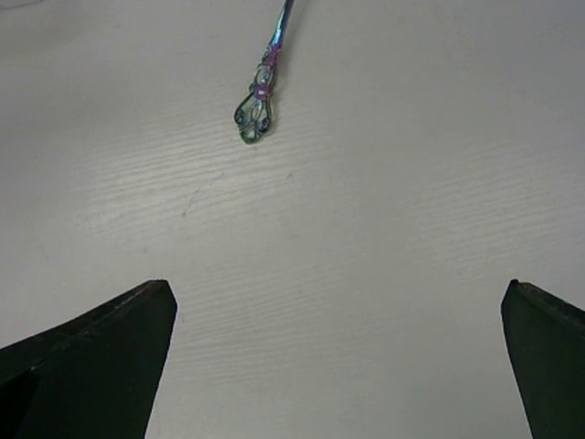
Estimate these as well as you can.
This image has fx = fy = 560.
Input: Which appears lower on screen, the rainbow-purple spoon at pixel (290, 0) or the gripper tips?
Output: the gripper tips
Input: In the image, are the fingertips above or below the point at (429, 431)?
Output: above
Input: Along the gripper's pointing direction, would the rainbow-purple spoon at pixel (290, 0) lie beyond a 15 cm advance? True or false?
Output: true
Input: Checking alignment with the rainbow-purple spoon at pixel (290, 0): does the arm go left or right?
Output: left
